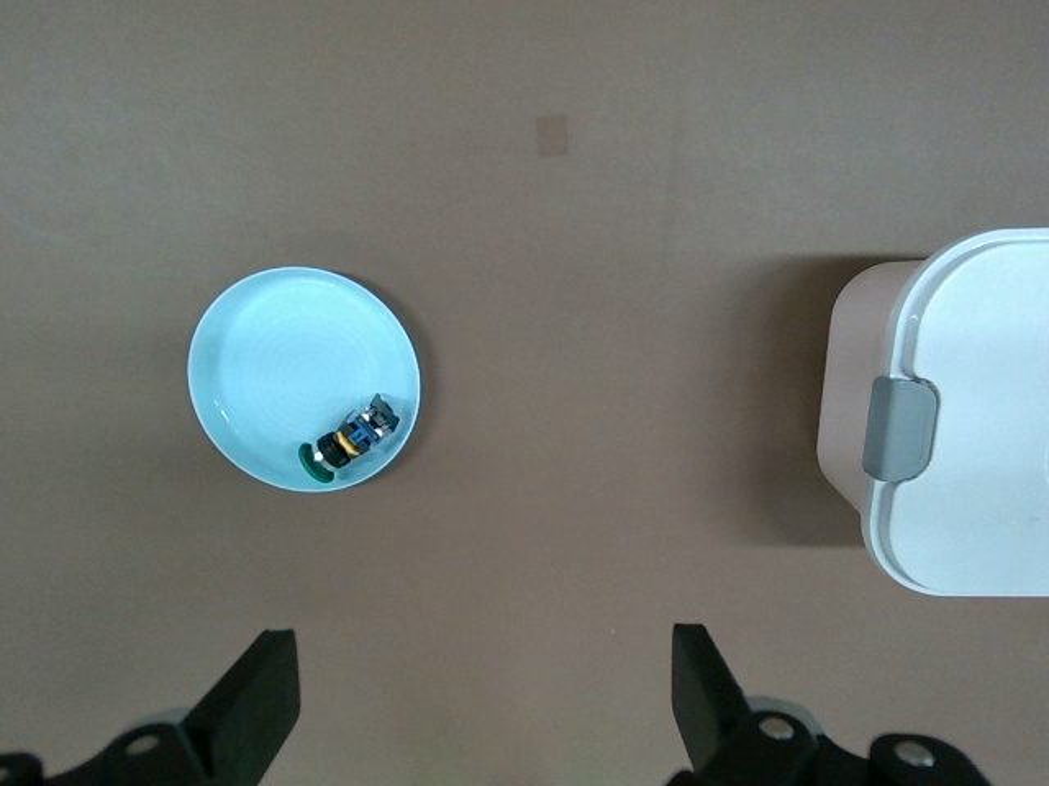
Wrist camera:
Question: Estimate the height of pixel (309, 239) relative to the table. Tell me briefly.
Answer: Its height is 0.0 cm.

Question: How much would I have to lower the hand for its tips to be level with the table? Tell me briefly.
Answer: I'd estimate 37.4 cm.

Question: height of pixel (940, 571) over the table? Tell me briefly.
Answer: Its height is 15.1 cm.

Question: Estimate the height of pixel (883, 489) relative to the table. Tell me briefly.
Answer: Its height is 14.7 cm.

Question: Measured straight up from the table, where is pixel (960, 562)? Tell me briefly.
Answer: Its height is 15.1 cm.

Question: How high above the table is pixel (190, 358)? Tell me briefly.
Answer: Its height is 2.0 cm.

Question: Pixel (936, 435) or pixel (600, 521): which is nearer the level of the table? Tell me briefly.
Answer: It's pixel (600, 521).

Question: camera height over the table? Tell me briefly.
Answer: It's 51.7 cm up.

